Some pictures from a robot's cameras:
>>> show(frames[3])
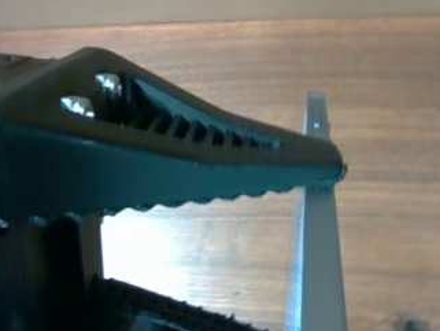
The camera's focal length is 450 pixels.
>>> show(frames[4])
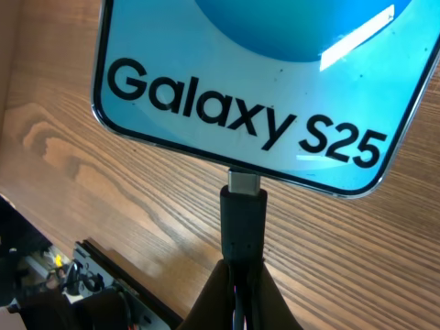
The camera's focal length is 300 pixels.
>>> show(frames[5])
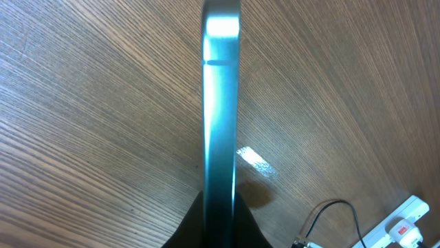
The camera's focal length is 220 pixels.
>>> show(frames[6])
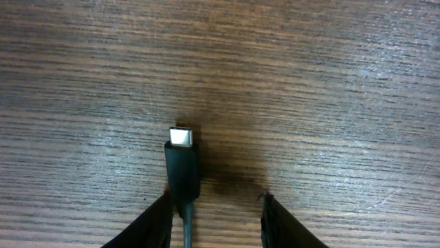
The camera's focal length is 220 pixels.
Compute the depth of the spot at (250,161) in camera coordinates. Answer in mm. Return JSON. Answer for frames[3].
{"answer_mm": 105}
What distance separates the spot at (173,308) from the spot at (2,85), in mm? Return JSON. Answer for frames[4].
{"answer_mm": 659}
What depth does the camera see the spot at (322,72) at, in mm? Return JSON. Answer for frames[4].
{"answer_mm": 64}
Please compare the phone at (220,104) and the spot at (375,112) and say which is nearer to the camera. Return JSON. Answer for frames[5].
{"answer": "phone at (220,104)"}
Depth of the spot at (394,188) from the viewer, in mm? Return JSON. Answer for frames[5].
{"answer_mm": 462}
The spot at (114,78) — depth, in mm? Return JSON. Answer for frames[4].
{"answer_mm": 70}
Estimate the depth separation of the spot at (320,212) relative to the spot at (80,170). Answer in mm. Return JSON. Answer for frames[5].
{"answer_mm": 165}
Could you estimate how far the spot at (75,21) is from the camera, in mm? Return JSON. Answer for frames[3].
{"answer_mm": 676}
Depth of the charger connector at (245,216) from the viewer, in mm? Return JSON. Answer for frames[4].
{"answer_mm": 82}
